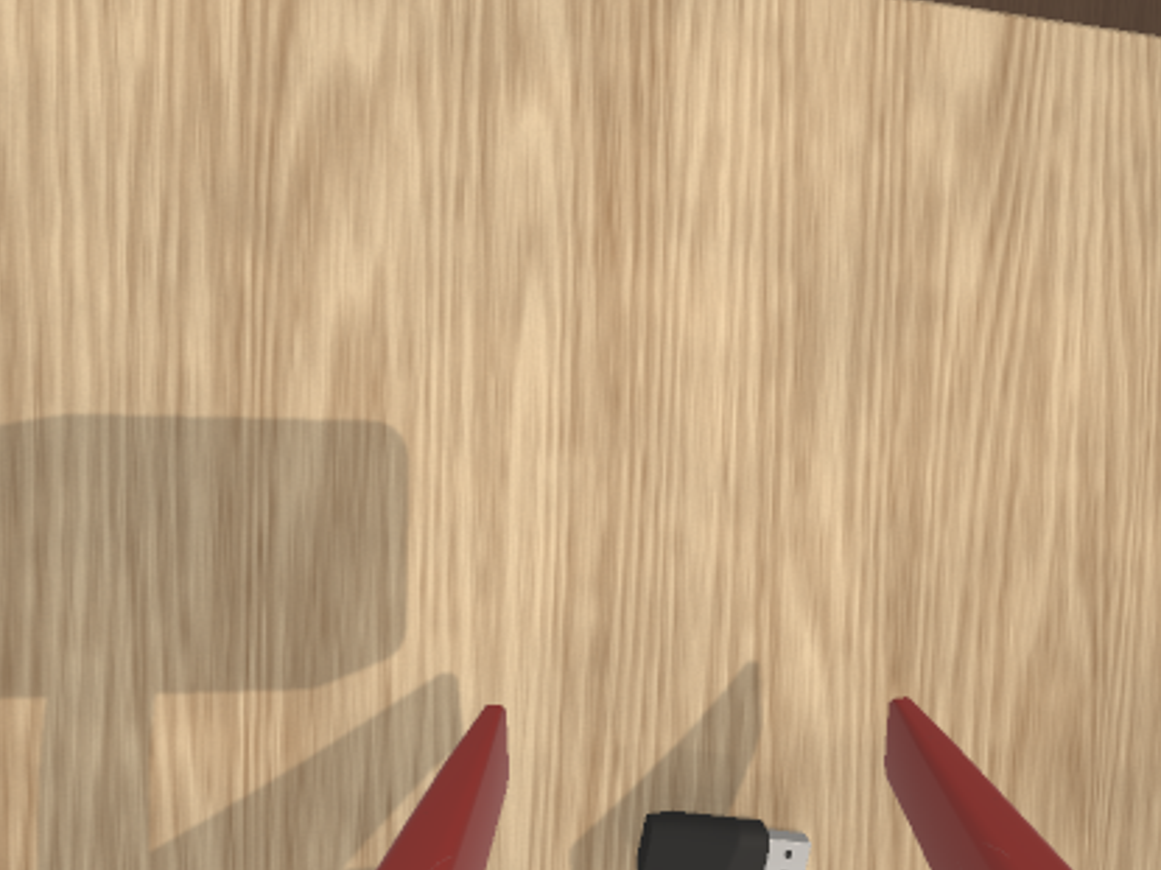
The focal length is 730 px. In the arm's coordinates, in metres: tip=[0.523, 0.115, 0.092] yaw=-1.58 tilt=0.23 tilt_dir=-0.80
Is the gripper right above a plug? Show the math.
Plug: pixel (720, 854)
Where the gripper would land: (654, 648)
Gap right in the picture ≈ 0.013 m
Gap up in the picture ≈ -0.048 m
Picture right, in the arm's axes = (cos(yaw), sin(yaw)) = (cos(-1.58), sin(-1.58)) = (-0.009, -1.000)
Picture up, in the arm's axes = (-sin(yaw), cos(yaw)) = (1.000, -0.009)
Move = gap right × picture right + gap up × picture up = 0.013 × (-0.009, -1.000) + (-0.048) × (1.000, -0.009) = (-0.048, -0.013) m
New position = tip + move = (0.523, 0.115) + (-0.048, -0.013) = (0.475, 0.102) m
Length of the move = √((-0.048)² + (-0.013)²) = 0.050 m
Lined up (within 0.02 m)? 0.050 ≥ 0.02, so no
